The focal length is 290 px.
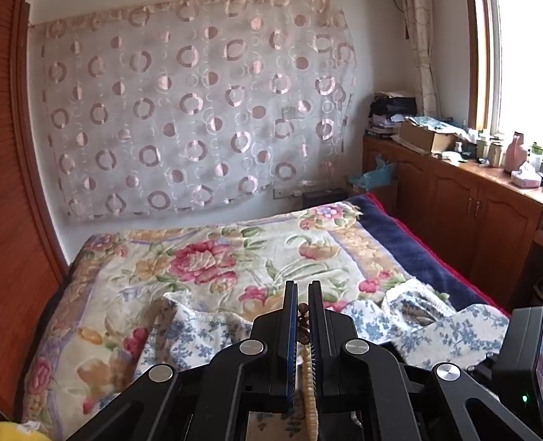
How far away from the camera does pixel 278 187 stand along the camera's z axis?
7.131ft

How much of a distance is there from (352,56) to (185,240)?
174.1 cm

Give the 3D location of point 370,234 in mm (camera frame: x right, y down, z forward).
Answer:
(439, 64, 1244)

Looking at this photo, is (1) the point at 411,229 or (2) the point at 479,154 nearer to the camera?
(2) the point at 479,154

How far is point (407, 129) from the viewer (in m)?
1.72

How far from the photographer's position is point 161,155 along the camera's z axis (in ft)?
6.08

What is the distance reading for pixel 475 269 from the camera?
1311 mm

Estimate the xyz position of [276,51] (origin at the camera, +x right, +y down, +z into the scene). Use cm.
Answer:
(1.0, -115.0, 175.1)

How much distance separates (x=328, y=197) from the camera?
2.17 meters

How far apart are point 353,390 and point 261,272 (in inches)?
39.67

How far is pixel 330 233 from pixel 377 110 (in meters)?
1.29

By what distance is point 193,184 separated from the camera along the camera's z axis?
6.553 ft

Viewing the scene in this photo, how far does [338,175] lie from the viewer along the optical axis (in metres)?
2.21

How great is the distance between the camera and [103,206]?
73.24 inches

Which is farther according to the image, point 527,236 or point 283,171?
point 283,171

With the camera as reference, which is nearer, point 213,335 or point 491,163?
point 213,335

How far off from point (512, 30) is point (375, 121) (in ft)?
4.28
